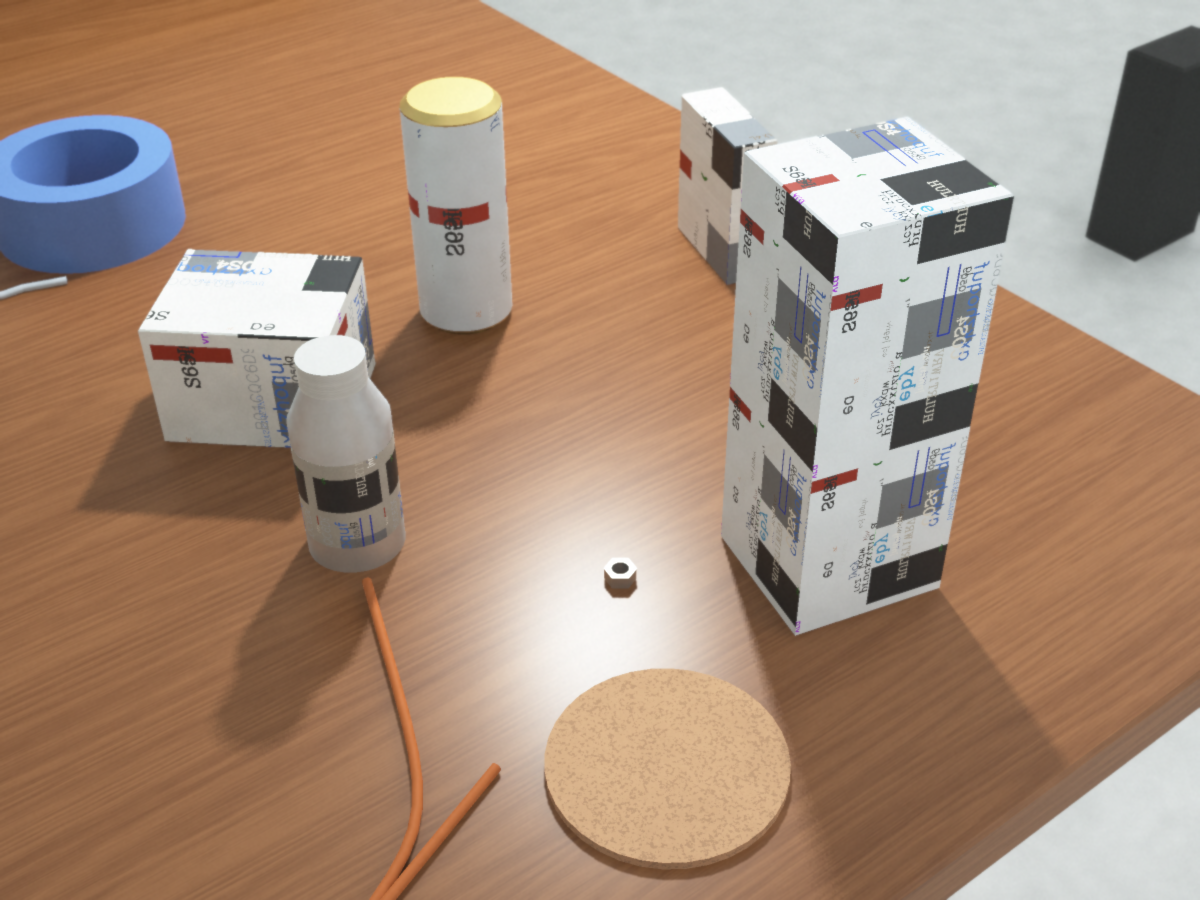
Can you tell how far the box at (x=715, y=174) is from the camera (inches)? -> Roughly 33 in
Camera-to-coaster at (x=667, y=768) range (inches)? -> Roughly 23 in
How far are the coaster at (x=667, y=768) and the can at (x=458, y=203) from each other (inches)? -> Roughly 13 in
